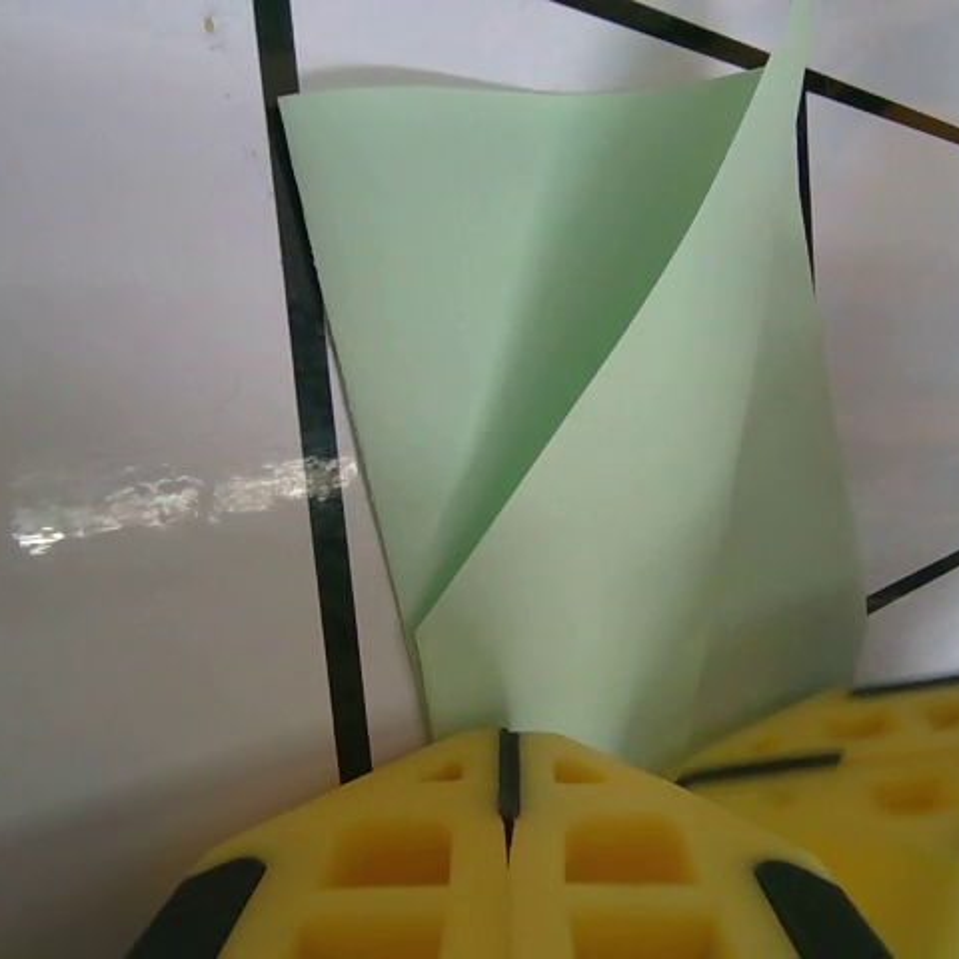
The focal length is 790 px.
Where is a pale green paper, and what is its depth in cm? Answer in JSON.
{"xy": [574, 320], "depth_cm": 10.4}
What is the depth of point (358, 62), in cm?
8.2
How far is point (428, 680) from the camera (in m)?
0.090
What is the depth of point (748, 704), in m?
0.133
